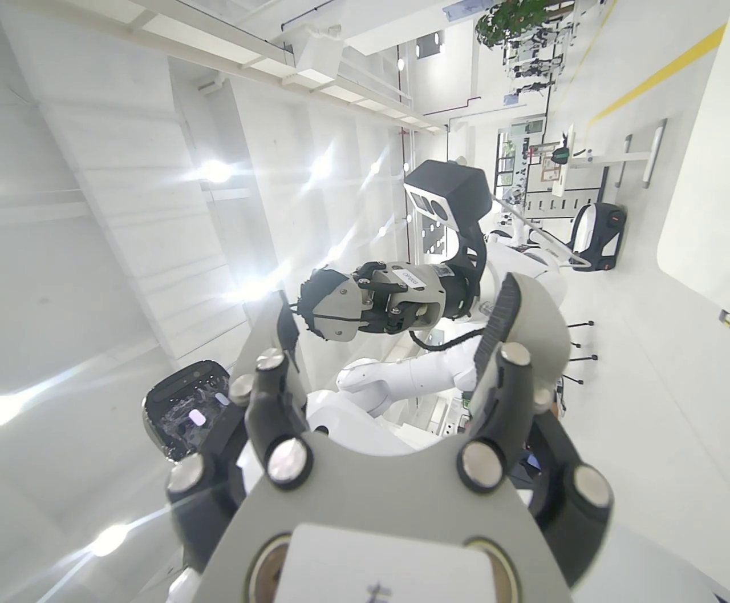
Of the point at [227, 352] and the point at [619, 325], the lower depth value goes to the point at [619, 325].
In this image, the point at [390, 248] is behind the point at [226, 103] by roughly 12.3 feet.
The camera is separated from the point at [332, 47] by 9.2 feet.
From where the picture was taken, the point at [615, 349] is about 6.9 feet away.
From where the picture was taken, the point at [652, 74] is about 6.4 feet away.
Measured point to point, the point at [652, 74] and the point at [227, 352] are 16.7 feet apart.
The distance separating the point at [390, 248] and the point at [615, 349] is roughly 17.3 feet.
